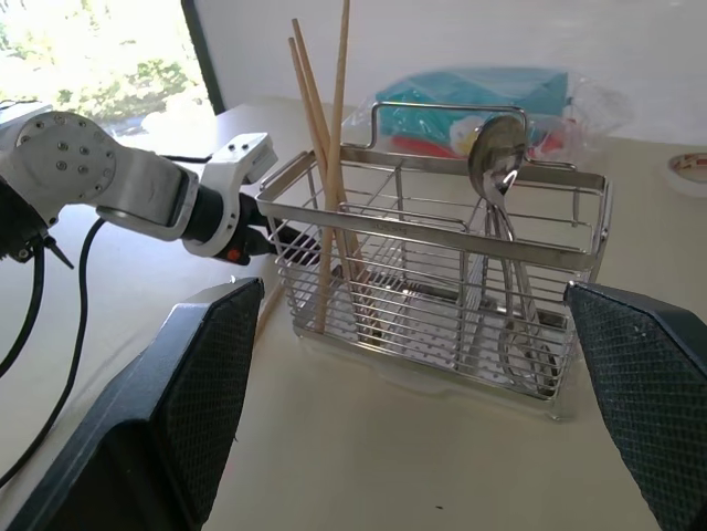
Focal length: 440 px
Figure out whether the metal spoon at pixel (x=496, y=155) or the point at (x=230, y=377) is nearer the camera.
the point at (x=230, y=377)
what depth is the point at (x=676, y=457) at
6.6 centimetres
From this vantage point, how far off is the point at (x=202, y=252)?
37.5 centimetres
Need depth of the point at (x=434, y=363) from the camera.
31.8 centimetres
